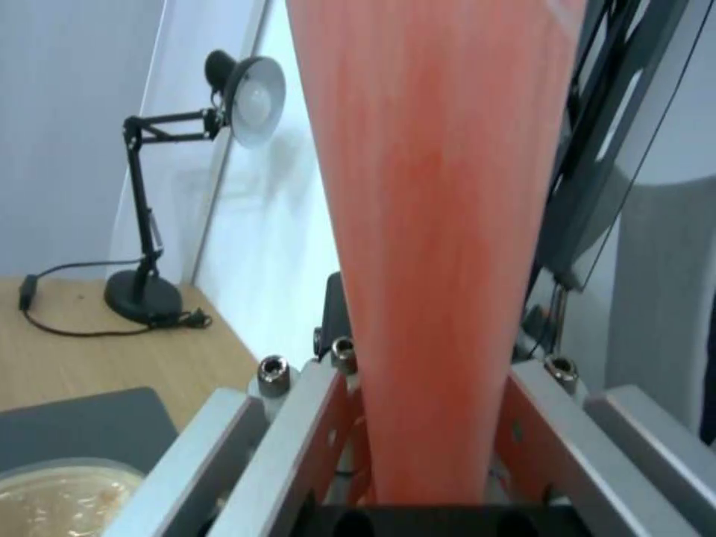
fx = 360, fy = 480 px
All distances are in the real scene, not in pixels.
direct distance point x=64, y=289–point x=678, y=250:
1.619m
distance camera to point x=678, y=250:
1.117m
point x=629, y=370 distance to camera:
1.375m
farther item, point x=77, y=256 vs point x=649, y=306:
point x=649, y=306
point x=64, y=289 distance from viewpoint:
0.685m
